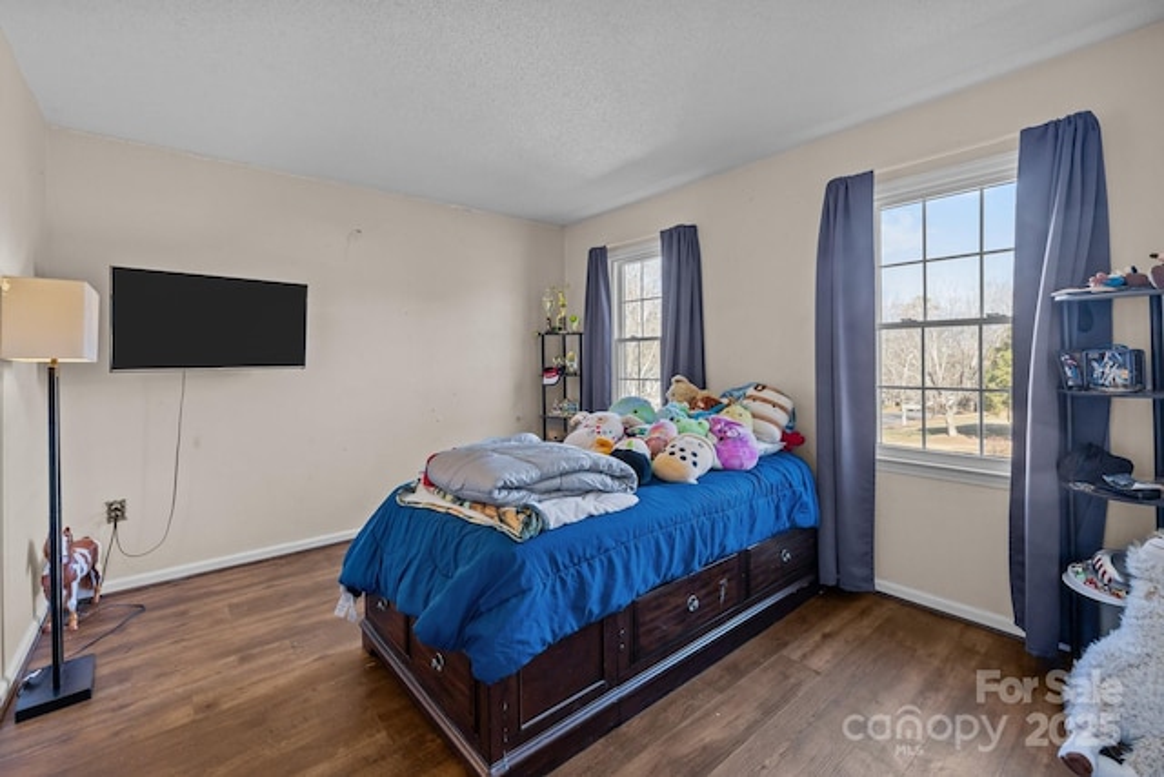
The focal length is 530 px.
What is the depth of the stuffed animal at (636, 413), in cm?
335.3
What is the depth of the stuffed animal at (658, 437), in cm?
263.3
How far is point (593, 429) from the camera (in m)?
2.91
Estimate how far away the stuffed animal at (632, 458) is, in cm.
233.6
